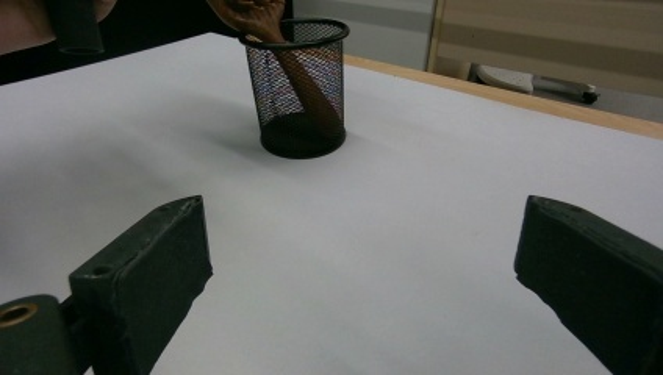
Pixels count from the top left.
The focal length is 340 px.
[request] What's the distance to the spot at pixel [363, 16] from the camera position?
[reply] roughly 153.7 centimeters
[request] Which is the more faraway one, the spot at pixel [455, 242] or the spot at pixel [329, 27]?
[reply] the spot at pixel [329, 27]
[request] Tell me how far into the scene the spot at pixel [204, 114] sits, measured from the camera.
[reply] roughly 38.0 centimeters
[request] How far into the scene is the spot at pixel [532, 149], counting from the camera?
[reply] roughly 31.4 centimeters
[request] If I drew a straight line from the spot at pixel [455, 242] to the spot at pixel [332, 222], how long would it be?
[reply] roughly 8.5 centimeters
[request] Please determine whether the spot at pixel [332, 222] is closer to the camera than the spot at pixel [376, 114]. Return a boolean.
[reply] true
